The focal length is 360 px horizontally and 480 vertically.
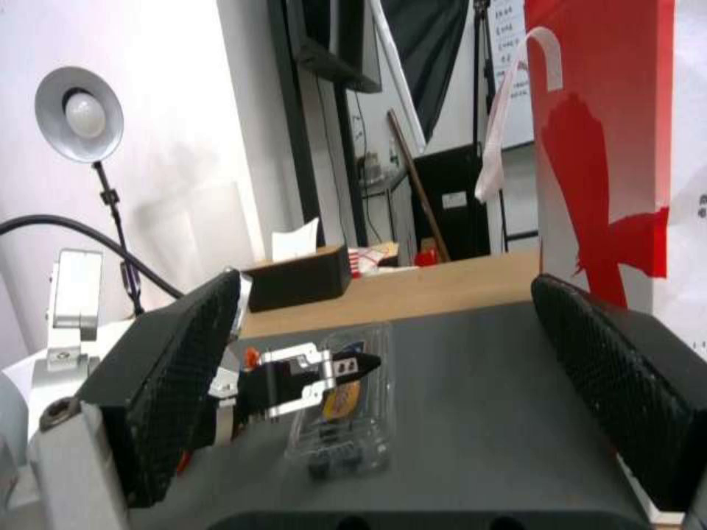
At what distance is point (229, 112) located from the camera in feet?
2.785

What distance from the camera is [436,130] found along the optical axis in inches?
104.72

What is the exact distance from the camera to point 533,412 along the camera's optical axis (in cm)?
34.2

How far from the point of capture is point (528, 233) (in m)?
2.652

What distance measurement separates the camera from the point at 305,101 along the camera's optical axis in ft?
3.507

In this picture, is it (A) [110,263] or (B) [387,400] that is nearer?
(B) [387,400]

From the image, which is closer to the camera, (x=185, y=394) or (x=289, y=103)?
(x=185, y=394)

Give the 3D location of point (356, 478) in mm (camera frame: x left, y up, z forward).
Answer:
(-1, -147, 329)

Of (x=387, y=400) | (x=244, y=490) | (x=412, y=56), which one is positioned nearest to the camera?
(x=244, y=490)

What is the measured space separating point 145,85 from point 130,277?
36.2 centimetres

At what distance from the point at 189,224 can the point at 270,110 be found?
1.051ft

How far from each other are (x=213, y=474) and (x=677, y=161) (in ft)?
1.394

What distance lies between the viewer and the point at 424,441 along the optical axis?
348 millimetres

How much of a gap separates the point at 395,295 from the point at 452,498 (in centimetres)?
42.9

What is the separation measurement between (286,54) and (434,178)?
80.79 inches

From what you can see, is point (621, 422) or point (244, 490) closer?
point (621, 422)

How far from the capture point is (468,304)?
0.588 meters

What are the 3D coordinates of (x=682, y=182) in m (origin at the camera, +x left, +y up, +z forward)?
(-0.169, 0.032, 0.183)

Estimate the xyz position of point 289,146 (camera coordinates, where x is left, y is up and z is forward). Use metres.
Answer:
(0.200, 0.273, 1.085)

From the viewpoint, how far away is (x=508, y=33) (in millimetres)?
2200

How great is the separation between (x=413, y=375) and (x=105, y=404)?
1.345 feet

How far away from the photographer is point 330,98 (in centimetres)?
131.3

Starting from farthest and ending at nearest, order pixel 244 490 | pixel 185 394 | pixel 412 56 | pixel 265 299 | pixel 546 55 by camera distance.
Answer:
1. pixel 412 56
2. pixel 265 299
3. pixel 244 490
4. pixel 546 55
5. pixel 185 394
